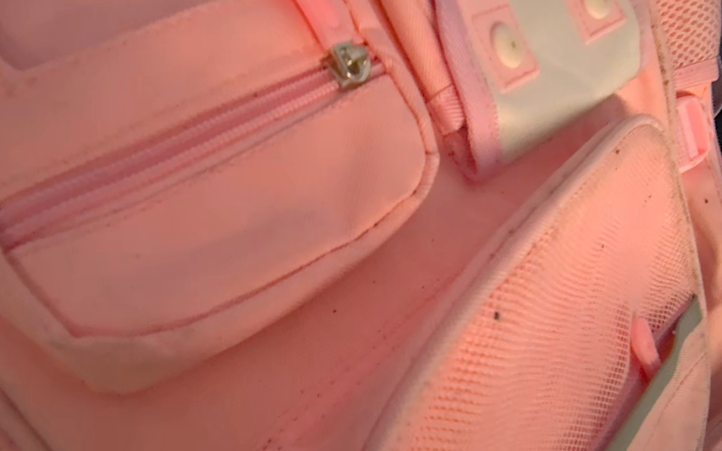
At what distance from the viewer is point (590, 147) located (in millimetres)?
149

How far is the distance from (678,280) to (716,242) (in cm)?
6.4

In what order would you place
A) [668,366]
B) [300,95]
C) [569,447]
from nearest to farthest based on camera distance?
[300,95], [569,447], [668,366]

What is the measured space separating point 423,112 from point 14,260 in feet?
0.330

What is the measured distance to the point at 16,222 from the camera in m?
0.085

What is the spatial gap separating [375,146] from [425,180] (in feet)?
0.056

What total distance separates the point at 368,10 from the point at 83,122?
7.3 centimetres

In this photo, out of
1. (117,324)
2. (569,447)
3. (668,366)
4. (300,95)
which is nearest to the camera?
(117,324)

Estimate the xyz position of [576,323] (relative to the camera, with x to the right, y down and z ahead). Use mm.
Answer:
(65, 28, 144)

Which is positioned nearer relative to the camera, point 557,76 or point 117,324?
point 117,324

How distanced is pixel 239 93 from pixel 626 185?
0.413 feet

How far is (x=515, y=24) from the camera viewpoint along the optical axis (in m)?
0.147

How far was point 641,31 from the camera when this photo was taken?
0.185 m

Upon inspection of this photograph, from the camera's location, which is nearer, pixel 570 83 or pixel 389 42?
pixel 389 42

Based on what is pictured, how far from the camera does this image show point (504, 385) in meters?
0.122

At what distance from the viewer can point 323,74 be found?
0.383 feet

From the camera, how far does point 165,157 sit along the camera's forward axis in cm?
9.7

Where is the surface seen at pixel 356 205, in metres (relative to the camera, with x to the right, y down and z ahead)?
(-0.002, -0.004, 0.118)

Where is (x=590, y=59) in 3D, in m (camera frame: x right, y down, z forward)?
(0.077, -0.052, 0.165)

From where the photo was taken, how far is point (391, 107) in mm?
125

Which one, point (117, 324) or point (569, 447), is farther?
point (569, 447)

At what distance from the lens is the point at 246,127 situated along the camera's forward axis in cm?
10.6

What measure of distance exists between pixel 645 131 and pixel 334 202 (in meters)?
0.113
